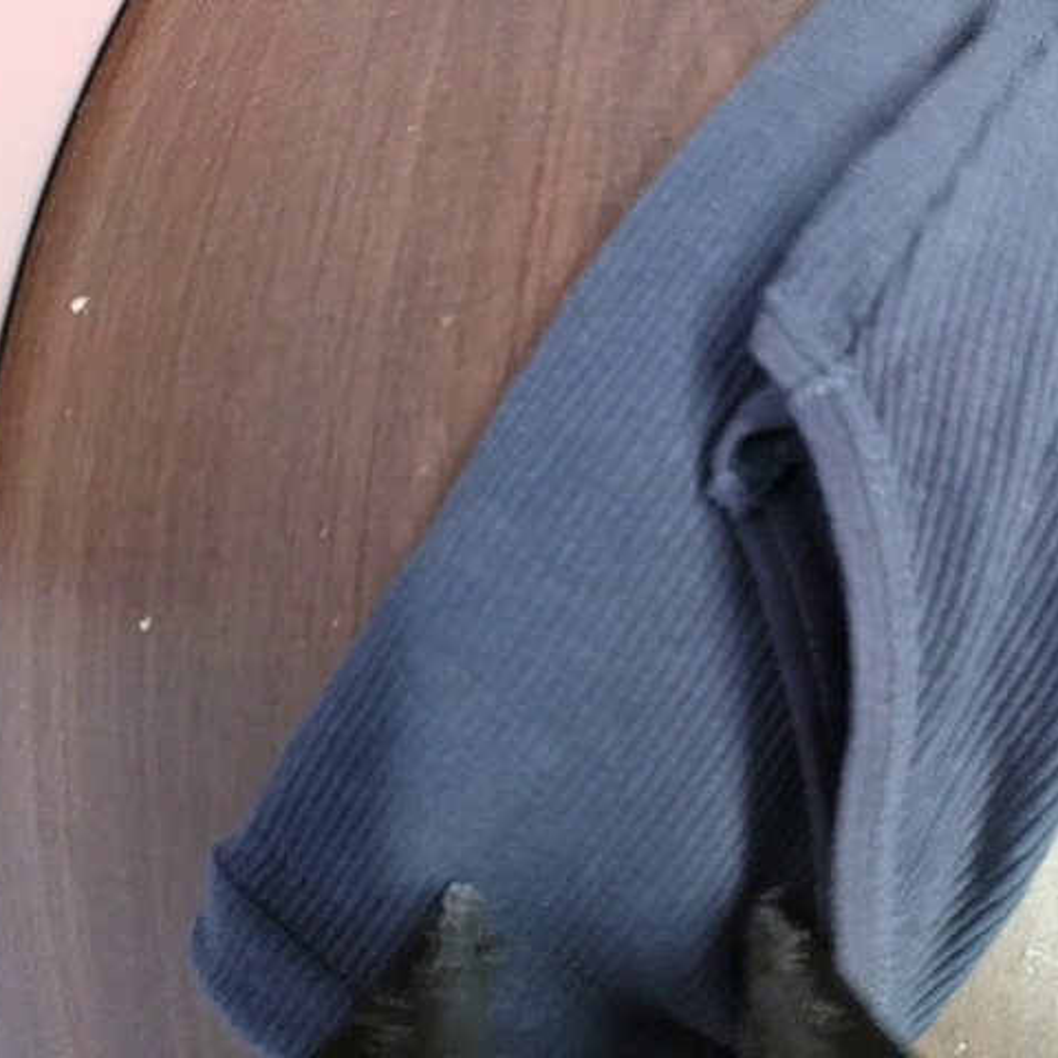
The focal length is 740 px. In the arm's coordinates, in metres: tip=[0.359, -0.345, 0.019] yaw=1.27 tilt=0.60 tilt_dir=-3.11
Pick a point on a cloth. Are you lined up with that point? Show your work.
Cloth: pixel (776, 600)
Where the gripper would land if lowered straight down: (611, 936)
Gap right in the image ~ 0.022 m
Gap up in the image ~ 0.047 m
Image right, in the arm's axes = (cos(yaw), sin(yaw)) = (cos(1.27), sin(1.27)) = (0.296, 0.955)
Image up, in the arm's axes = (-sin(yaw), cos(yaw)) = (-0.955, 0.296)
Move = gap right * image right + gap up * image up = 0.022 * (0.296, 0.955) + 0.047 * (-0.955, 0.296) = (-0.038, 0.035) m
New position = tip + move = (0.359, -0.345) + (-0.038, 0.035) = (0.321, -0.310) m
Length of the move = sqrt((-0.038)**2 + 0.035**2) = 0.052 m
Lined up (within 0.02 m)? 0.052 >= 0.02, so no
